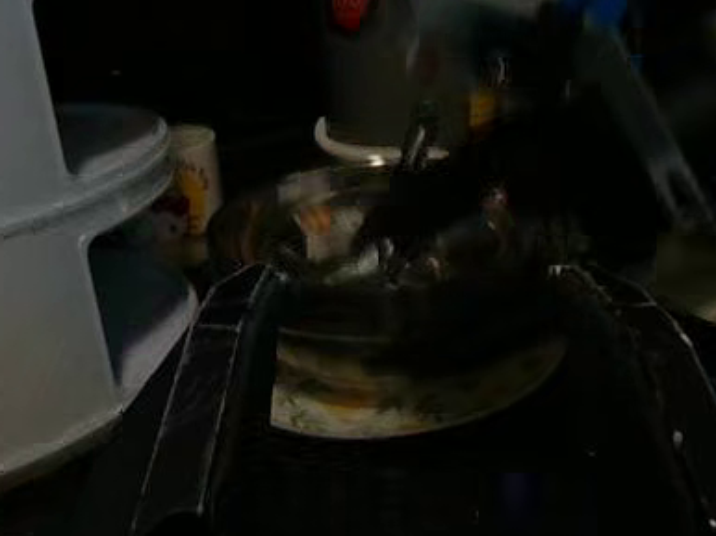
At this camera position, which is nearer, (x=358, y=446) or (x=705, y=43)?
(x=705, y=43)

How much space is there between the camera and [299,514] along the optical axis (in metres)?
0.296

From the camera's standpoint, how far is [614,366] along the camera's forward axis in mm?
85

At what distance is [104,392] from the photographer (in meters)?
0.335

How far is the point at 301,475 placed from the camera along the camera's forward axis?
0.316m

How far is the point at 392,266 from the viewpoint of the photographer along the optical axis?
32.8cm

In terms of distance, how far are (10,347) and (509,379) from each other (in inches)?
8.37

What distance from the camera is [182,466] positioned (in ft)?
0.230

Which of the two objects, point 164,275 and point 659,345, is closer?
point 659,345

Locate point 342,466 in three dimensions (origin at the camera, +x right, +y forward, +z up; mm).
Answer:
(-6, 318, -81)

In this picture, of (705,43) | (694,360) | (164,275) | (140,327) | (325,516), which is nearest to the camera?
(694,360)

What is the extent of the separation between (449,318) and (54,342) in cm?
16.1

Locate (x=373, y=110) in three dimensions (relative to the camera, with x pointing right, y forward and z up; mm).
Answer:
(12, 559, 120)

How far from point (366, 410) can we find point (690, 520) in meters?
0.276

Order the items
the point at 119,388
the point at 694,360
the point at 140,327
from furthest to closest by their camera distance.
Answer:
1. the point at 140,327
2. the point at 119,388
3. the point at 694,360

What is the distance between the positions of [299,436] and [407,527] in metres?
0.071

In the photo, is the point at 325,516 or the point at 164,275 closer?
the point at 325,516

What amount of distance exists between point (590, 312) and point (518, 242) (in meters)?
0.201

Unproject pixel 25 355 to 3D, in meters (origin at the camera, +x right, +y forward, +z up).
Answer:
(-0.132, 0.303, -0.034)

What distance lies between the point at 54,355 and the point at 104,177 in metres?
0.076

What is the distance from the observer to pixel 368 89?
1.814ft

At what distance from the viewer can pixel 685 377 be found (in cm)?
7.9

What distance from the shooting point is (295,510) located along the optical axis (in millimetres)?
298
